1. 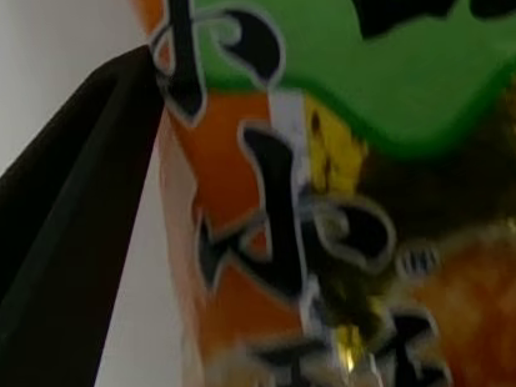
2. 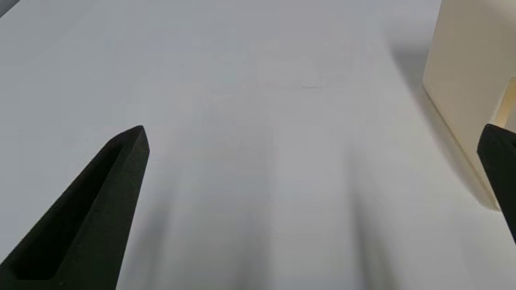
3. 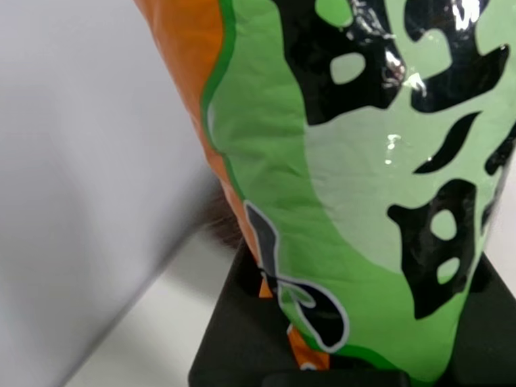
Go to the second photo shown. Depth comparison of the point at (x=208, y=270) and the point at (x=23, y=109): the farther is the point at (x=23, y=109).
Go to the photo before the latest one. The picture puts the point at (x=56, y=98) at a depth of 31.4 centimeters.
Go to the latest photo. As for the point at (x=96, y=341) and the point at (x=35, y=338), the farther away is the point at (x=96, y=341).
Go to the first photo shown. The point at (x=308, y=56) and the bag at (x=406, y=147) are 1.6 centimeters apart.
